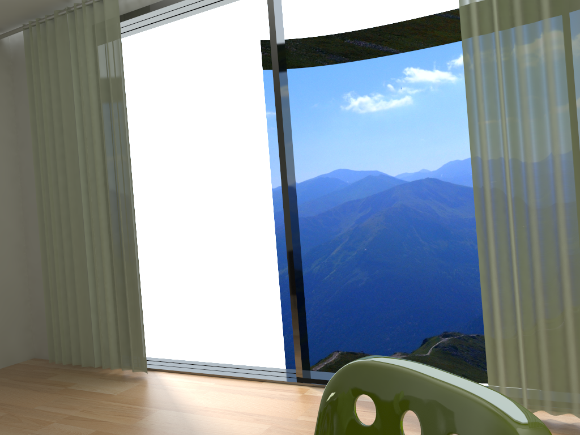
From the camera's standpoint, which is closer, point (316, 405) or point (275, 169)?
point (316, 405)

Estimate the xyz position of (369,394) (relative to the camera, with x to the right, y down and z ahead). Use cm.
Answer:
(12, 28, 78)

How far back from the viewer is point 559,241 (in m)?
2.20

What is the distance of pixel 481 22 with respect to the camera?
2287 mm

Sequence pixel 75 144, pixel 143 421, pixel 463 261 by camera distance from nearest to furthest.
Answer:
pixel 143 421 → pixel 75 144 → pixel 463 261

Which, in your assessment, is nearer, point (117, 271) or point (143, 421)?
point (143, 421)

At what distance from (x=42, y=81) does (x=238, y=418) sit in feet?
9.22

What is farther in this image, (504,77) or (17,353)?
(17,353)

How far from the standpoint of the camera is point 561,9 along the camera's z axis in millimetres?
2143

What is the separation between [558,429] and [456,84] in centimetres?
719

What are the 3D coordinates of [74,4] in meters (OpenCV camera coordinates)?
(-1.51, -1.49, 3.51)

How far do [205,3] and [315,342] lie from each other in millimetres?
7015

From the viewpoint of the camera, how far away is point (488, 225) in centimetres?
234

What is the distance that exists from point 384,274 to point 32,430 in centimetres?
705

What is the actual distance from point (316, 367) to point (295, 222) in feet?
22.1

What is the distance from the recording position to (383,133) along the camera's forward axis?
8.90 m

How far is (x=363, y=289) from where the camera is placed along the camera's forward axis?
9.06m

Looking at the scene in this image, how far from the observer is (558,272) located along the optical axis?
2.21 metres

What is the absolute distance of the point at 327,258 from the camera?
9164 mm

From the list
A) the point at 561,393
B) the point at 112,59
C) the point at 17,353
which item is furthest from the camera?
the point at 17,353

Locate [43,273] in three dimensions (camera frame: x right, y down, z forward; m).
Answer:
(-1.87, 0.42, 3.80)

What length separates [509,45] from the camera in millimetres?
2263

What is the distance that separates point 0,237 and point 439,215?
22.0 ft
